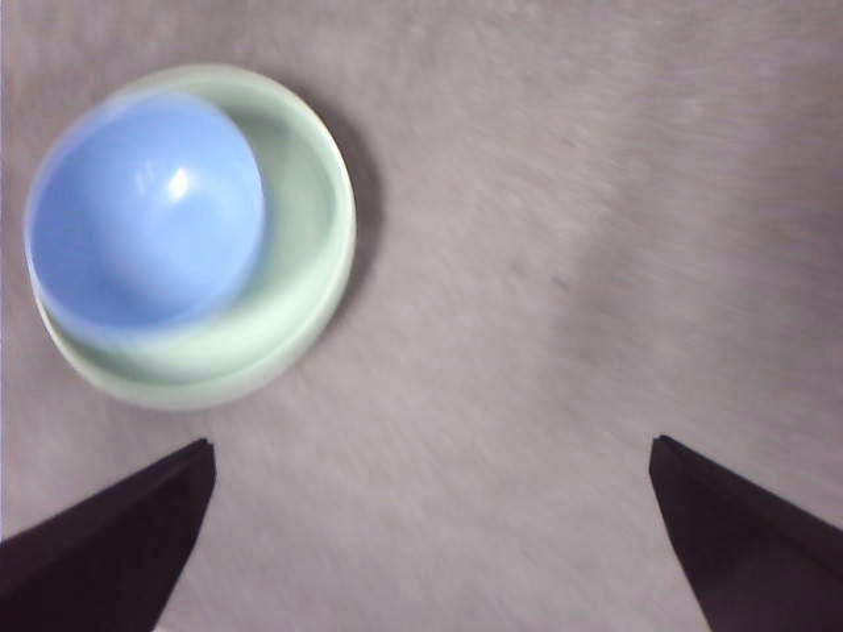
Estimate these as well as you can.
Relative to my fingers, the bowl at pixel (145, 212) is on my left.
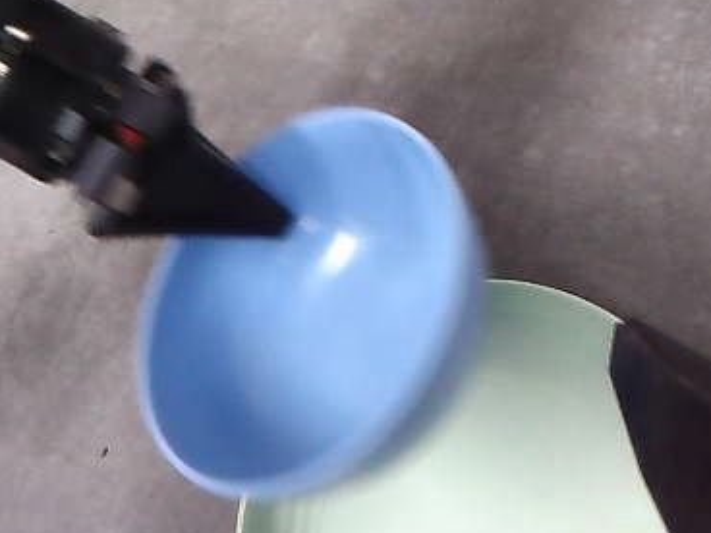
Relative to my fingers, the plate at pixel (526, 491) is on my right.
